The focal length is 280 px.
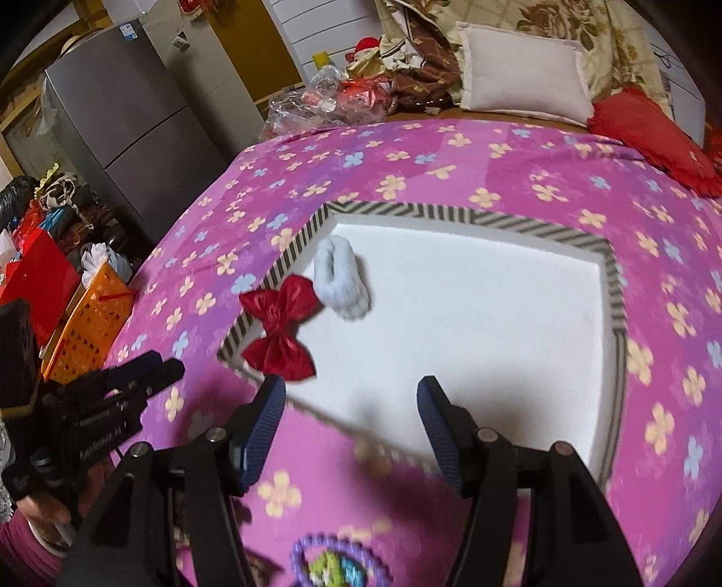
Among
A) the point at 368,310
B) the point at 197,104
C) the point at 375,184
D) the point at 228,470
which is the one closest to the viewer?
the point at 228,470

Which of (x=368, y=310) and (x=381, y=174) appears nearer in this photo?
(x=368, y=310)

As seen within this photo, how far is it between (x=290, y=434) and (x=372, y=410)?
74 millimetres

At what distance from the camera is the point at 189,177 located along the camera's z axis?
1.090m

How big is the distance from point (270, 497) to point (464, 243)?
0.987 ft

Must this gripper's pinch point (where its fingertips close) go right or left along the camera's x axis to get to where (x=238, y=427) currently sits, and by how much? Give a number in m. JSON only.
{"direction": "left", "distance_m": 0.037}

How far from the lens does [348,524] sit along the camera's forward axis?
0.509 ft

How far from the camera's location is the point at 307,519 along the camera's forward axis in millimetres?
165

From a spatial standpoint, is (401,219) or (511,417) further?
(401,219)

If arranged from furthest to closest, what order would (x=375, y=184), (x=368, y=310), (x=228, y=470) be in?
(x=375, y=184) > (x=368, y=310) > (x=228, y=470)

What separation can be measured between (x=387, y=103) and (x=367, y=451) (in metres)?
0.871

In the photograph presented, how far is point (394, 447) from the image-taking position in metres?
0.180

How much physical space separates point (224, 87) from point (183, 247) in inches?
48.66

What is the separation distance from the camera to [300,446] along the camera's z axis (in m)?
0.204

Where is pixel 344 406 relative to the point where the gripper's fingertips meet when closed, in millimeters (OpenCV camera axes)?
(-4, 41, 82)

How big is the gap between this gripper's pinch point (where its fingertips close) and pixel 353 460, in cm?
9.4

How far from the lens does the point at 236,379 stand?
26.5 cm

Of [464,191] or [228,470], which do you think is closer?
[228,470]

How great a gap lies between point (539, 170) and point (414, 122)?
0.351 m

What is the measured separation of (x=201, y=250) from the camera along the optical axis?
18.70 inches

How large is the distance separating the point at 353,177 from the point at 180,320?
361 millimetres

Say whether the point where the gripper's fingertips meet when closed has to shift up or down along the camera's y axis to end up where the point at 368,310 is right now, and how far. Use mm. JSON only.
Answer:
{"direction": "up", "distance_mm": 35}

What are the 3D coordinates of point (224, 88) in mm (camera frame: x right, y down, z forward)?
(-683, -1217, 1048)

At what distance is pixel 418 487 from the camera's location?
0.158 meters

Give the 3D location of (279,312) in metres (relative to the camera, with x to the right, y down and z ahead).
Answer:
(-0.067, 0.003, 0.261)

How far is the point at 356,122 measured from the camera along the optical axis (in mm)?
675

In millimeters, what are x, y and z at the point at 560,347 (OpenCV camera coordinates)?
(170, 31, 171)
